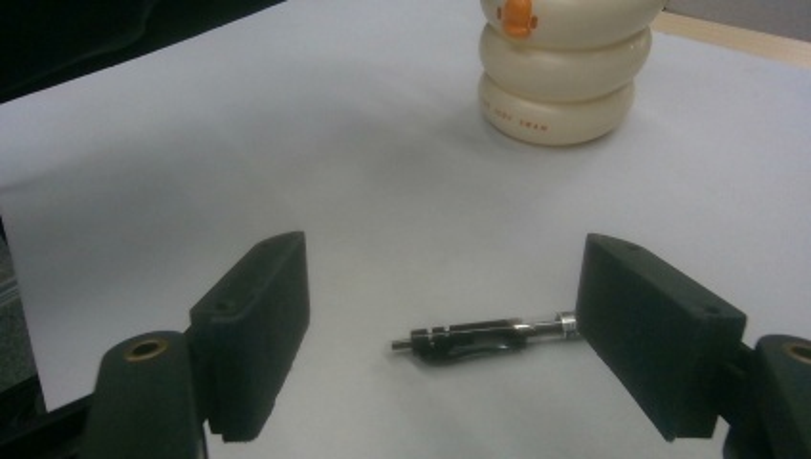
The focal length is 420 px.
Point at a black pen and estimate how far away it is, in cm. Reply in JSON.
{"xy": [448, 343], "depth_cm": 18.1}
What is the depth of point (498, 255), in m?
0.221
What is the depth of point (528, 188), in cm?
25.3
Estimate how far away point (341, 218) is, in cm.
25.2
